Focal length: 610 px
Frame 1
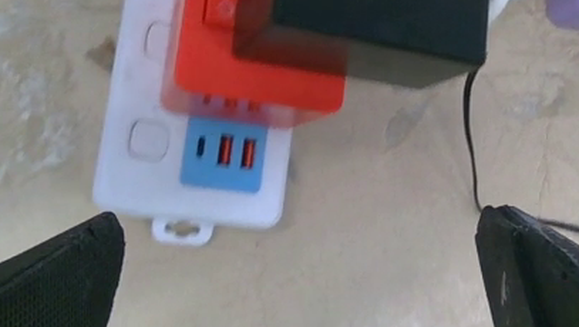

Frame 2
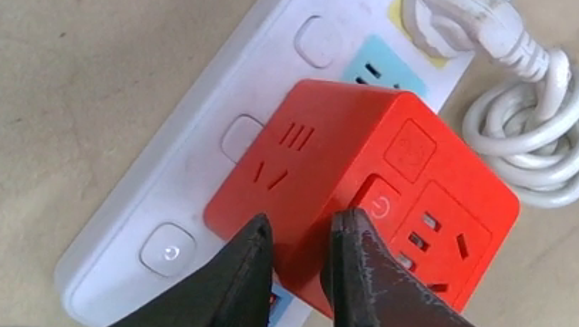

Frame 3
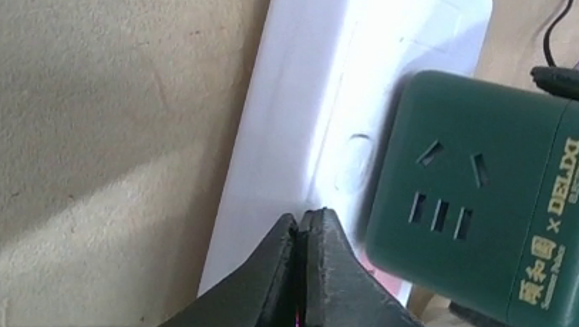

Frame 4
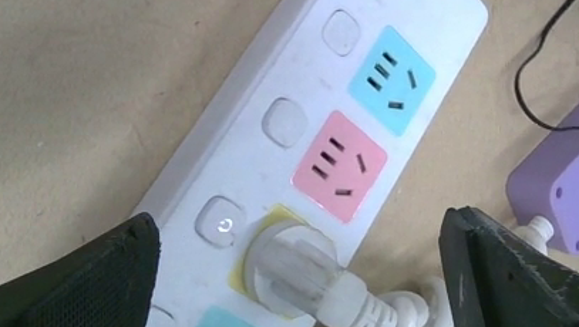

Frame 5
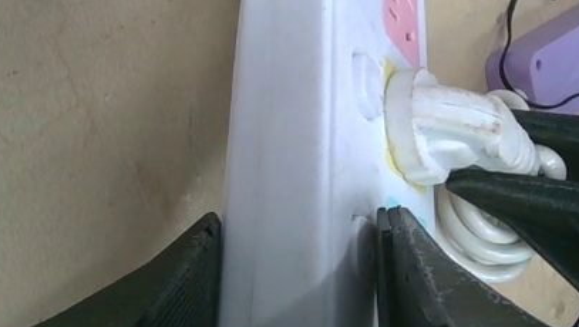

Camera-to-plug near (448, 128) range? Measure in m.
Close to 0.166 meters.
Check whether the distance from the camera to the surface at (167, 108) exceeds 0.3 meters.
No
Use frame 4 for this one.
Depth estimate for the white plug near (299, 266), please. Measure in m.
Depth: 0.207 meters.
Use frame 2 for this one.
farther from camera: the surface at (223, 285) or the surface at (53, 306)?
It would be the surface at (53, 306).
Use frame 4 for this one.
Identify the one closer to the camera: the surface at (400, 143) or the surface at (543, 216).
the surface at (400, 143)
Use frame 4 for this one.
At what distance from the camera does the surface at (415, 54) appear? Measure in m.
Its depth is about 0.246 meters.
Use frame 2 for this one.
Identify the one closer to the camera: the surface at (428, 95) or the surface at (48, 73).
The surface at (48, 73) is the nearer one.
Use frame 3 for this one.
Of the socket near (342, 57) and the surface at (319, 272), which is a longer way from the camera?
The socket near (342, 57) is further.
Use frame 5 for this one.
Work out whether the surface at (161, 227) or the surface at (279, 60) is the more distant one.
That's the surface at (161, 227).
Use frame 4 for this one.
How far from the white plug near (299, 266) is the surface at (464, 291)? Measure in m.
I get 0.087 meters.
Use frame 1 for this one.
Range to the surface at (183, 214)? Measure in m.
Close to 0.257 meters.
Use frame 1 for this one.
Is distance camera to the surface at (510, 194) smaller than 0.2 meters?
No
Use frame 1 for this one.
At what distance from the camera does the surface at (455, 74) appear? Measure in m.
0.190 meters or so.
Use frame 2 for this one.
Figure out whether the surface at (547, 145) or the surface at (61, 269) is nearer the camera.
the surface at (61, 269)
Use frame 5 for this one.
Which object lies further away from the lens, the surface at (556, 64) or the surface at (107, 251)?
the surface at (556, 64)
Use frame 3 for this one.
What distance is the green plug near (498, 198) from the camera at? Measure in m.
Its depth is about 0.142 meters.
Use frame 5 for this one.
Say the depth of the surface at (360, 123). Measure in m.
That's 0.150 meters.
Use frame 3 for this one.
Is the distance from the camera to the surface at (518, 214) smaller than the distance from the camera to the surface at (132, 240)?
Yes
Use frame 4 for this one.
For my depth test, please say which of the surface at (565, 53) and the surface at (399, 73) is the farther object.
The surface at (565, 53) is deeper.
